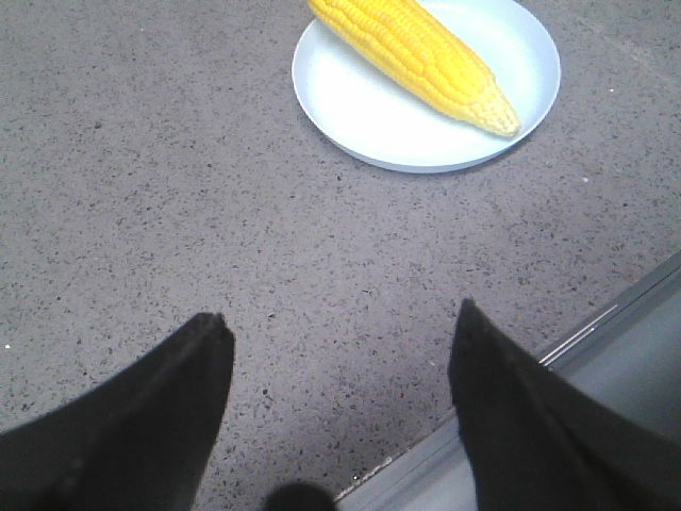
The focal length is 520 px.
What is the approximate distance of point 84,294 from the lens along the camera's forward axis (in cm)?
31.0

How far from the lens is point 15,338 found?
29.8 cm

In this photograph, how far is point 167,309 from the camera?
302 millimetres

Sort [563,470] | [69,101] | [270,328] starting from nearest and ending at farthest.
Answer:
[563,470]
[270,328]
[69,101]

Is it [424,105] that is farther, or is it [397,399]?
[424,105]

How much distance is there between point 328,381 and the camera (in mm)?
275

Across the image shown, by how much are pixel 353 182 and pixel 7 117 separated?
264mm

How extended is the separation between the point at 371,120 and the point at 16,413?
0.886 ft

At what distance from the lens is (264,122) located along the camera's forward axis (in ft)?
1.217

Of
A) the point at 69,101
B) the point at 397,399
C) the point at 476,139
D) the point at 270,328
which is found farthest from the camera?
the point at 69,101

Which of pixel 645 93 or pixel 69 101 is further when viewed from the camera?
pixel 69 101

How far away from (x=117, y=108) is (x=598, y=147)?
33.7cm

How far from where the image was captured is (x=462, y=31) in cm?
40.2

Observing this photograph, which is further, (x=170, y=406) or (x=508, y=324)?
(x=508, y=324)

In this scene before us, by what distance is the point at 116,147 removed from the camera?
0.367 m

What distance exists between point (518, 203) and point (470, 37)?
0.491ft

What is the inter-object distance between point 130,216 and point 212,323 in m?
0.254

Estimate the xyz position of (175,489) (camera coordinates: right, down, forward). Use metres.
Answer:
(-0.029, 0.045, 0.092)

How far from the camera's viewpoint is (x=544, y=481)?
7.7 cm

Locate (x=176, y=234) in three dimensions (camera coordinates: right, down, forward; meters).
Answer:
(-0.103, 0.002, 0.328)

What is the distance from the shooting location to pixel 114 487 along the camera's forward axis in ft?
0.236

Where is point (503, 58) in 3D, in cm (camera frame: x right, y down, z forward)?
(11.9, -12.7, 38.5)

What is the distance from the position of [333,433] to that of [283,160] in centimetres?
17.8
